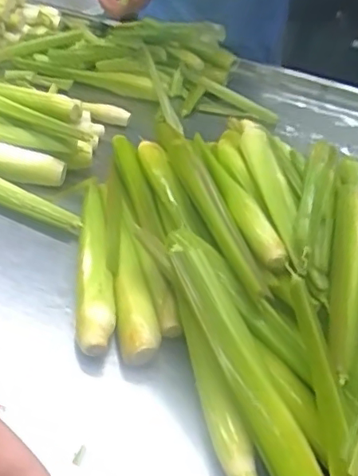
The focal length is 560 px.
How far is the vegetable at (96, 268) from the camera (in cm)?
70.4
